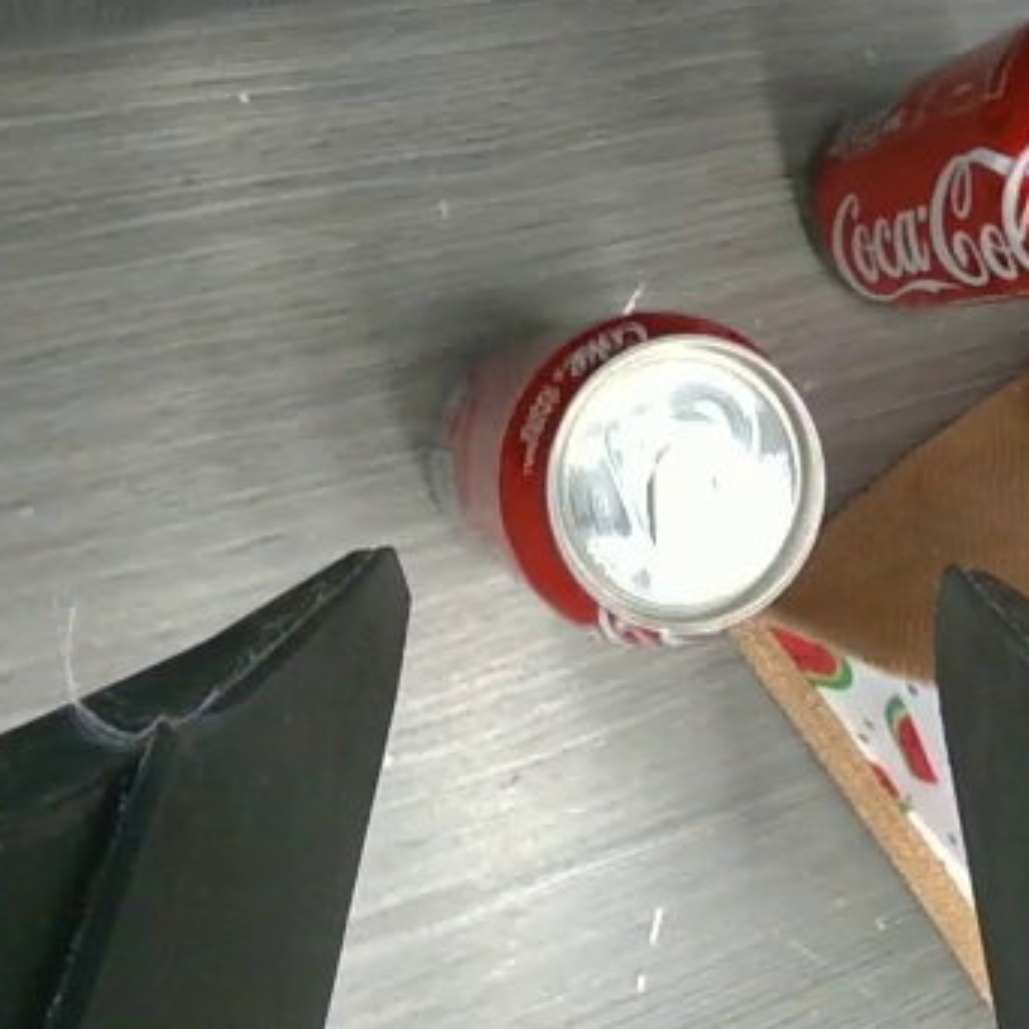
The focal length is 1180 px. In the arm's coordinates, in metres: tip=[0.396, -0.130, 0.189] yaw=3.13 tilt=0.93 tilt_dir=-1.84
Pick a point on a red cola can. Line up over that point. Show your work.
Red cola can: at (633, 455)
Going straight down, the gripper lands at: (552, 537)
Error right in the picture ≈ 0.015 m
Error up in the picture ≈ 0.014 m
Picture right, in the arm's axes = (cos(yaw), sin(yaw)) = (cos(3.13), sin(3.13)) = (-1.000, 0.012)
Picture up, in the arm's axes = (-sin(yaw), cos(yaw)) = (-0.012, -1.000)
Move = error right × picture right + error up × picture up = 0.015 × (-1.000, 0.012) + 0.014 × (-0.012, -1.000) = (-0.015, -0.014) m
New position = tip + move = (0.396, -0.130) + (-0.015, -0.014) = (0.381, -0.144) m
Distance to move = √((-0.015)² + (-0.014)²) = 0.021 m
Lined up before moving (within 0.02 m)? 0.021 ≥ 0.02, so no
